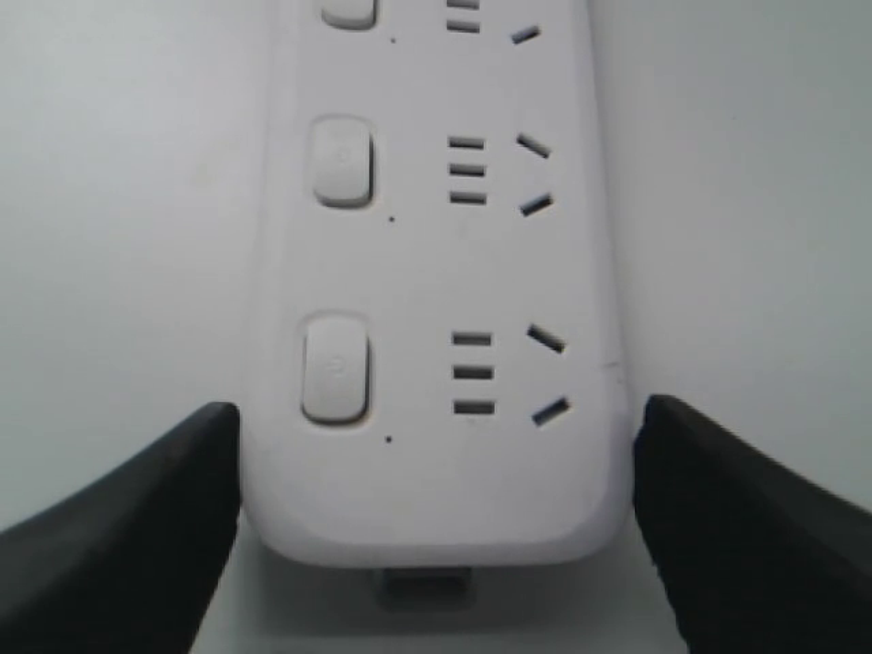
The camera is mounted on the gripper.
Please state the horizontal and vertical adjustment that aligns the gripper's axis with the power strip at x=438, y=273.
left 1 mm / up 31 mm

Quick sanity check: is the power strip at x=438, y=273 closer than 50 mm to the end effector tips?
yes

